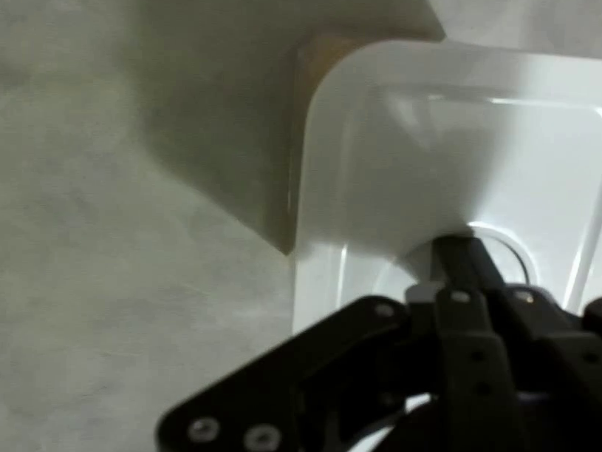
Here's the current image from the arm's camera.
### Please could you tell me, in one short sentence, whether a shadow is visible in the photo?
Yes, a shadow is visible.

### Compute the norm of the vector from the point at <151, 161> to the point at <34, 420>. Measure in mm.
203 millimeters.

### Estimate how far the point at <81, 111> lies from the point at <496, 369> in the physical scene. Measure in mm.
273 millimeters.

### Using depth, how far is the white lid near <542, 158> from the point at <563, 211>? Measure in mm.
20 millimeters.

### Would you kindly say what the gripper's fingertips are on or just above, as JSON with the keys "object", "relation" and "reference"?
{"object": "gripper fingertips", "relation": "on or just above", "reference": "round part in the middle of the white object with rounded corners"}

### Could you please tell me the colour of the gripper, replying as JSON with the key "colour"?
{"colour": "black"}

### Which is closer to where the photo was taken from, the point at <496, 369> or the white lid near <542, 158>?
The point at <496, 369>.

